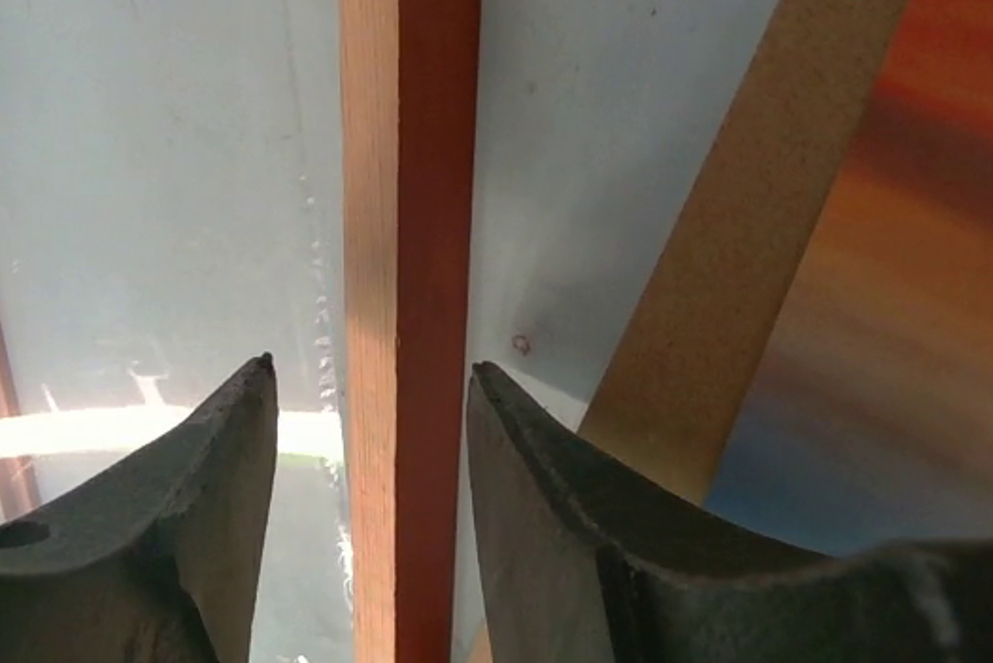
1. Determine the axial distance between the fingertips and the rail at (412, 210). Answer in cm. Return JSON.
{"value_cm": 1.4}
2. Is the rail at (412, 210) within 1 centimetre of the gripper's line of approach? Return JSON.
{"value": false}
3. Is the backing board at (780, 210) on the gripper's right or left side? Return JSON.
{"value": "right"}
